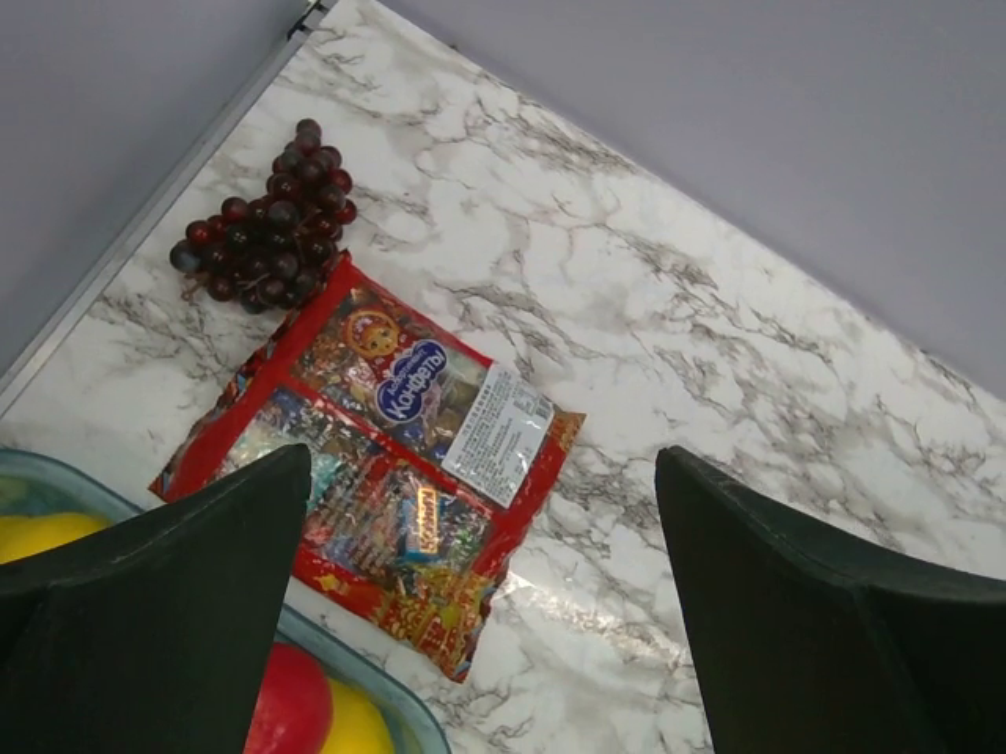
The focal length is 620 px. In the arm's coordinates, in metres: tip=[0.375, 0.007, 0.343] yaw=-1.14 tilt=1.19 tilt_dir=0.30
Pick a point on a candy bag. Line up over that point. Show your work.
Candy bag: pixel (385, 503)
Spot straight below the gripper: (361, 530)
Gap right in the image ≈ 0.015 m
Gap up in the image ≈ 0.018 m
Image right, in the arm's axes = (cos(yaw), sin(yaw)) = (cos(-1.14), sin(-1.14)) = (0.418, -0.909)
Image up, in the arm's axes = (-sin(yaw), cos(yaw)) = (0.909, 0.418)
Move = gap right × image right + gap up × image up = 0.015 × (0.418, -0.909) + 0.018 × (0.909, 0.418) = (0.023, -0.006) m
Target = tip + move = (0.375, 0.007) + (0.023, -0.006) = (0.398, 0.001) m
Length of the move = √(0.023² + (-0.006)²) = 0.024 m
Lined up before the move (within 0.02 m)? 0.024 ≥ 0.02, so no
